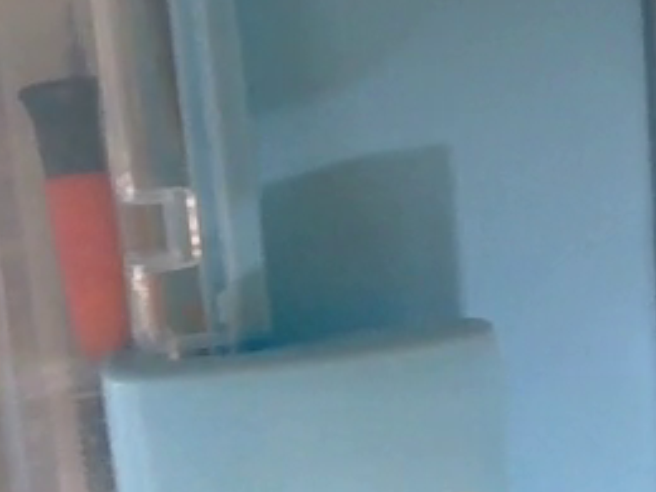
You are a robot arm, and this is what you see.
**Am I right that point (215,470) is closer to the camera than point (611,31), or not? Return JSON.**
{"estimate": true}

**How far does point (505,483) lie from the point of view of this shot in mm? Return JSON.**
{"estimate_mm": 133}

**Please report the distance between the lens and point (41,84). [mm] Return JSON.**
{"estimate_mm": 123}

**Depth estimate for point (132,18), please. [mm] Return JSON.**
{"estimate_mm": 119}

